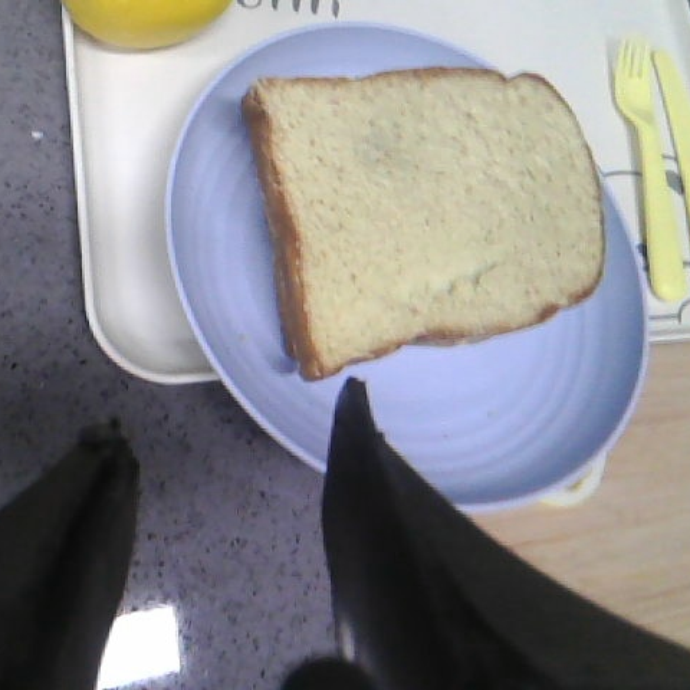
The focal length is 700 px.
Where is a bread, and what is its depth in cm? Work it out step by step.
Location: (436, 216)
Endpoints: (407, 70), (456, 341)
Apparent size = √((456 − 407)² + (341 − 70)²) = 275 px
Physical size ≈ 10.5 cm
Depth = focal length × physical size ÷ apparent size = 700 × 10.5 ÷ 275 = 26.7 cm
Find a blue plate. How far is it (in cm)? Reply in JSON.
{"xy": [502, 417], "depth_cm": 30.2}
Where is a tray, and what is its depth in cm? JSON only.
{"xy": [132, 99], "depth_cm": 30.7}
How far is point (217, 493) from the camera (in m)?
0.28
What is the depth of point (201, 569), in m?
0.27
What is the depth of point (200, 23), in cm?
29.6
